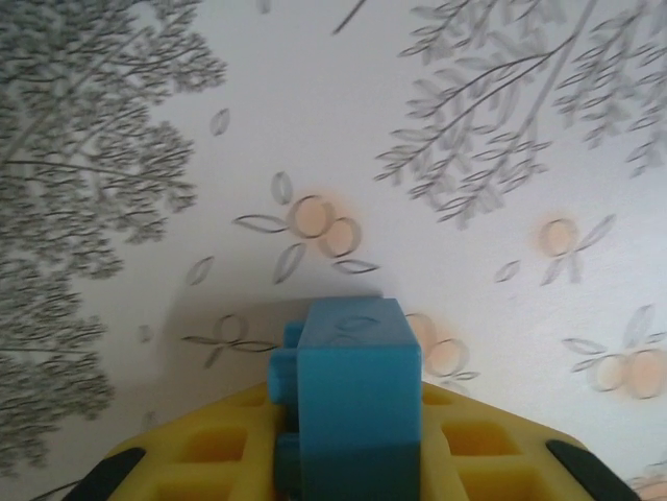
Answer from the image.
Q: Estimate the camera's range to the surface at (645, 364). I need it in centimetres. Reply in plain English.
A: The z-distance from the camera to the surface at (645, 364) is 10.0 cm.
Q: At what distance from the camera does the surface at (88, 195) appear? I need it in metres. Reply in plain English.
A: The surface at (88, 195) has a depth from the camera of 0.089 m.
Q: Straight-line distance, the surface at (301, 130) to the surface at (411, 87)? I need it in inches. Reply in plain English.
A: Measured point to point, the surface at (301, 130) and the surface at (411, 87) are 1.0 in apart.
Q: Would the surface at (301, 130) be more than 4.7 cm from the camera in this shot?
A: yes
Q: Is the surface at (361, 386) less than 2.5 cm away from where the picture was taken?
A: no
